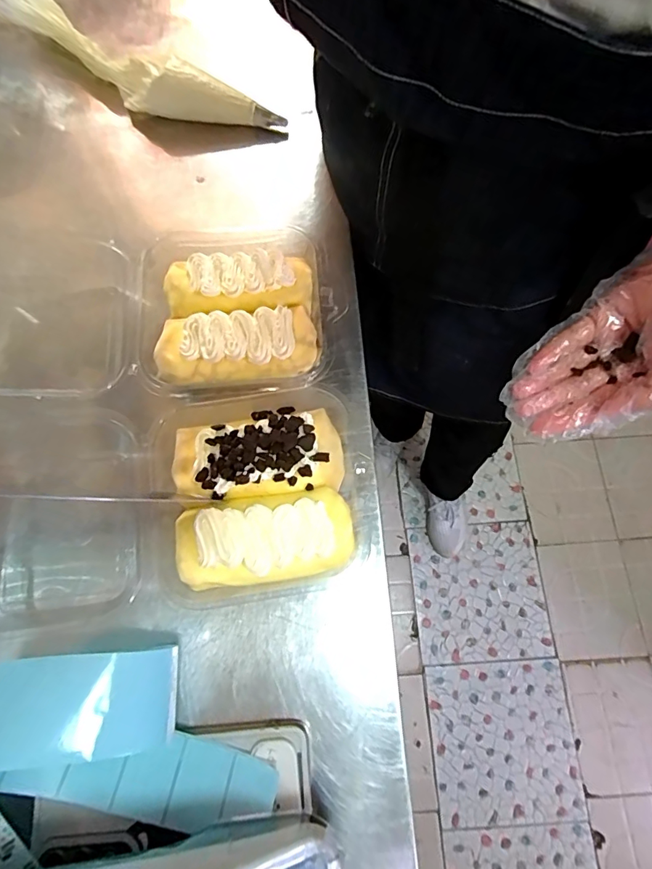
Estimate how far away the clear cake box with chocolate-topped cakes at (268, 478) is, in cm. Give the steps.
Edges: (156, 474), (345, 474)
Real span ≈ 13.0 cm
Apparent span = 345 - 156 = 189 px
Focal length ≈ 450 px
Distance = focal length · real span / apparent span = 450 · 13.0 / 189 = 31.0 cm
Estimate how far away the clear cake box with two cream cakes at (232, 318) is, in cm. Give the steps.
Edges: (142, 307), (348, 307)
Real span ≈ 16.1 cm
Apparent span = 348 - 142 = 206 px
Distance = focal length · real span / apparent span = 450 · 16.1 / 206 = 35.2 cm
